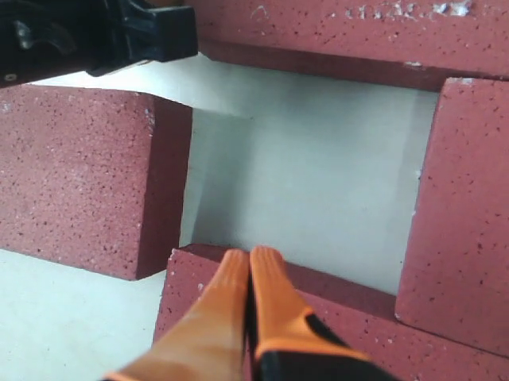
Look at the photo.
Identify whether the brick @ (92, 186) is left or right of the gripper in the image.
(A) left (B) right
(A)
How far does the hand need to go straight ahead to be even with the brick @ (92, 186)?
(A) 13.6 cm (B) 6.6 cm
(A)
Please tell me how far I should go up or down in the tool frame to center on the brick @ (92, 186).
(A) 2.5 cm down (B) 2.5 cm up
(A)
